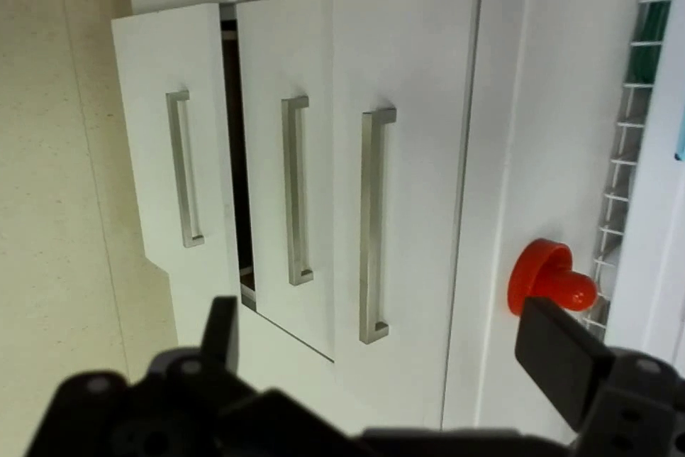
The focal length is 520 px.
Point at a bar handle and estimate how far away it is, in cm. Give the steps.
Location: (371, 227)
Edges: (373, 342), (379, 109)
Size in pixels = √((379 − 373)² + (342 − 109)²) = 233 px
Real size ≈ 23.9 cm
Depth = focal length × real size / size in pixels = 520 × 23.9 / 233 = 53.3 cm
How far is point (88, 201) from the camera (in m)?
1.150
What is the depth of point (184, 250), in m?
0.960
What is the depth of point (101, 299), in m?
1.234
